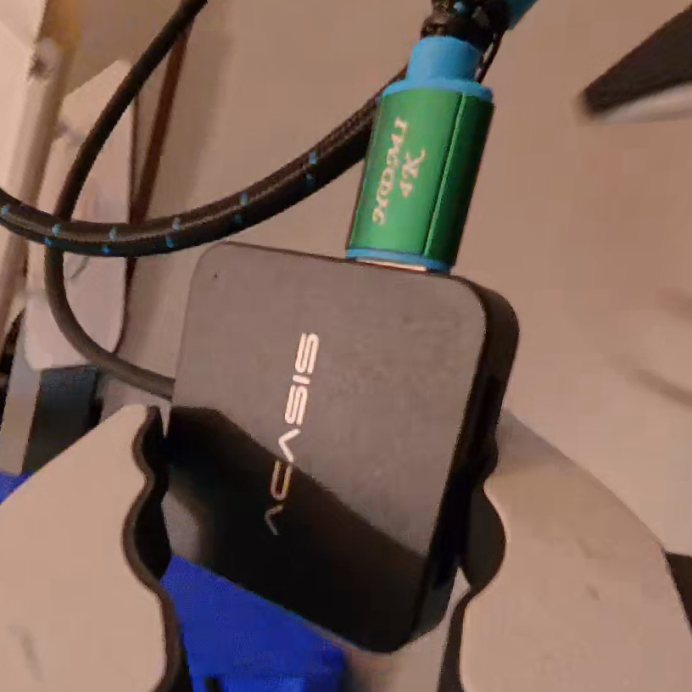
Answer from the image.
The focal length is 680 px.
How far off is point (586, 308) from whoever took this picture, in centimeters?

~28.2 centimeters

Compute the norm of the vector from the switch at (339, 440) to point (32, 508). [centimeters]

~4.8 centimeters

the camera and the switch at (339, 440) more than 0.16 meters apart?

nope

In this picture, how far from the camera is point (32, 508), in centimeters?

~9.3 centimeters

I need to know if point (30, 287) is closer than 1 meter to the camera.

yep

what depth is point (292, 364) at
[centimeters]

~11.7 centimeters

